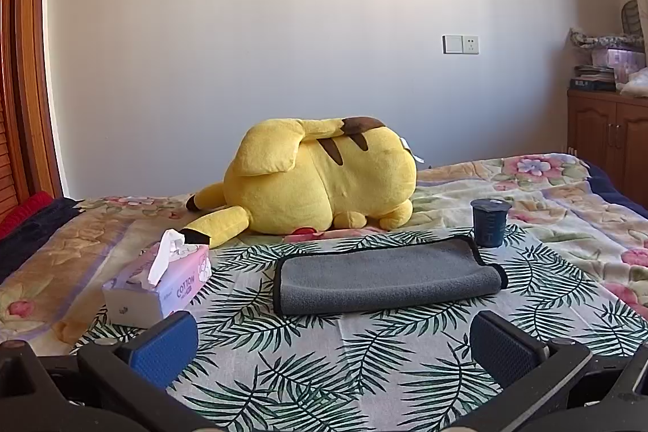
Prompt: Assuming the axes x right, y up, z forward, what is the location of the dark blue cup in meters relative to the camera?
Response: (0.238, -0.009, 0.638)

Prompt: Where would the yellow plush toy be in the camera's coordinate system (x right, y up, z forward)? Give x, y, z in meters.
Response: (-0.039, 0.055, 0.795)

